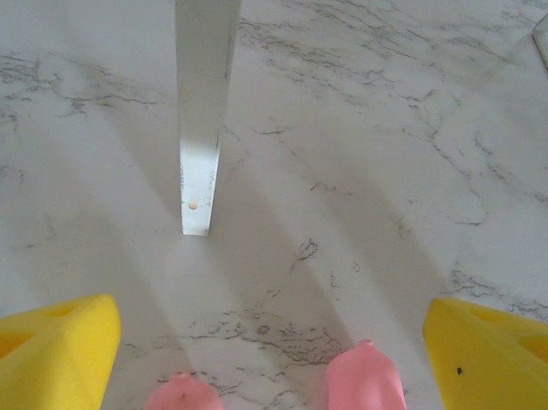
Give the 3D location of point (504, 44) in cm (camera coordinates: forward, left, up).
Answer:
(29.6, -19.5, 13.6)

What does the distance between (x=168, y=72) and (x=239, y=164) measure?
0.234 feet

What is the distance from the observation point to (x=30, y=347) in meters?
0.06

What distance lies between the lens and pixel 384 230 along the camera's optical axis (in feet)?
0.63

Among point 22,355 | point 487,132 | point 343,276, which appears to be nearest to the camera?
point 22,355

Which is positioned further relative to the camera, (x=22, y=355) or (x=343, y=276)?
(x=343, y=276)

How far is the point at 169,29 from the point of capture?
21.6cm

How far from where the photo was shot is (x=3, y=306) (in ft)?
0.45

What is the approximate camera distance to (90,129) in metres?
0.18

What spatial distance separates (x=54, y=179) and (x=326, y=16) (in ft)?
0.70

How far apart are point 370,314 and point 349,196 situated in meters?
0.06

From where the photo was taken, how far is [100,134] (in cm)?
17.6

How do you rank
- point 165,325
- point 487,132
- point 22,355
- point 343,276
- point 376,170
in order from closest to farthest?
point 22,355 → point 165,325 → point 343,276 → point 376,170 → point 487,132

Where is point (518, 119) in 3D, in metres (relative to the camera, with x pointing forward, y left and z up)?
(0.259, -0.180, 0.063)

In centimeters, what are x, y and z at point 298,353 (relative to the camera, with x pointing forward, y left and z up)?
(15.5, -1.1, -6.6)

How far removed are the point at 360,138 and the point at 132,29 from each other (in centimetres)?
15.4

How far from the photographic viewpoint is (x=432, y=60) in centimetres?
26.4

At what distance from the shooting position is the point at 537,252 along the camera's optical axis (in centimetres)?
21.1

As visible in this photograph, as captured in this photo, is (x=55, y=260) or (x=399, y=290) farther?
(x=399, y=290)

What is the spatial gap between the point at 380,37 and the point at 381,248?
0.17m

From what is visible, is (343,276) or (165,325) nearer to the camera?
(165,325)

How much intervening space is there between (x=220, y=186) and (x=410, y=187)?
113mm

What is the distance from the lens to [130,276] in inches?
5.99
